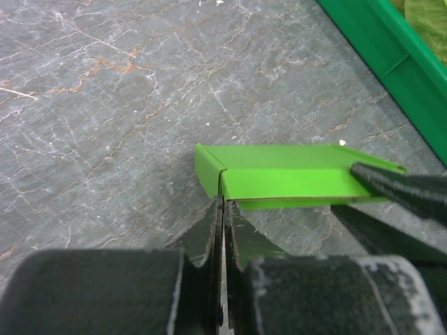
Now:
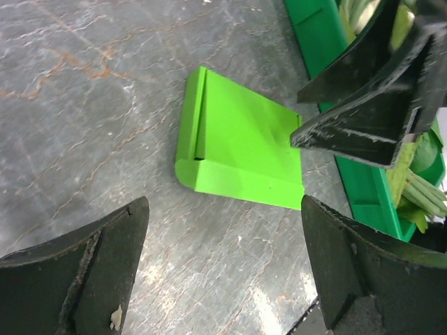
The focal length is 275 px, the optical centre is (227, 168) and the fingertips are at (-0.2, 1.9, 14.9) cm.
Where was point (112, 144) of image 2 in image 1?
[137, 119]
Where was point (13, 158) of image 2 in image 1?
[61, 133]
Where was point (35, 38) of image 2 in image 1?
[80, 52]
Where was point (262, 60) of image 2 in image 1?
[286, 37]
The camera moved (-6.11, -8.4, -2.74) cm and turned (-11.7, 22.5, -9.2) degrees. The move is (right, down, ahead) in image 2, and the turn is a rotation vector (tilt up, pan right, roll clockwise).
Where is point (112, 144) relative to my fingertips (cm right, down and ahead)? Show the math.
In image 1: (137, 119)
Lens distortion: small
Corrected for the turn = (137, 119) rotated by (11.7, -22.5, 9.2) degrees = (-4, 6)
Parallax in y = 6 − 144 = -138 px
Pixels from centre = 6 − 168 = -162 px
Depth = (focal length × move down − pixels from centre × move ahead) ÷ parallax = (275 × (-8.4) − (-162) × (-2.74)) ÷ (-138) = (-2310 − 443.88) ÷ (-138) = -2753.88 ÷ (-138) = 20.0 cm
Right of the camera = (x − centre x) × depth ÷ focal length = (112 − 227) × 20.0 ÷ 275 = -8.4 cm
Down from the camera = (y − centre y) × depth ÷ focal length = (144 − 168) × 20.0 ÷ 275 = -1.7 cm
From the fingertips = (right, down, depth) − fingertips = (-8.4, -1.7, 20.0) − (-0.2, 1.9, 14.9) = (-8.2, -3.6, 5.1) cm
Would the fingertips close on that exact spot? no
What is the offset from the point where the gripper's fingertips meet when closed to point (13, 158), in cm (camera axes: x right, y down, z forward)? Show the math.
In image 1: (61, 133)
Lens distortion: small
Corrected for the turn = (61, 133) rotated by (11.7, -22.5, 9.2) degrees = (-152, -11)
Parallax in y = -11 − 158 = -169 px
Pixels from centre = -11 − 168 = -179 px
Depth = (focal length × move down − pixels from centre × move ahead) ÷ parallax = (275 × (-8.4) − (-179) × (-2.74)) ÷ (-169) = (-2310 − 490.46) ÷ (-169) = -2800.46 ÷ (-169) = 16.6 cm
Right of the camera ≈ -13.1 cm
Down from the camera ≈ -0.6 cm
From the fingertips = (right, down, depth) − fingertips = (-13.1, -0.6, 16.6) − (-0.2, 1.9, 14.9) = (-12.9, -2.5, 1.7) cm
Would the fingertips close on that exact spot? no
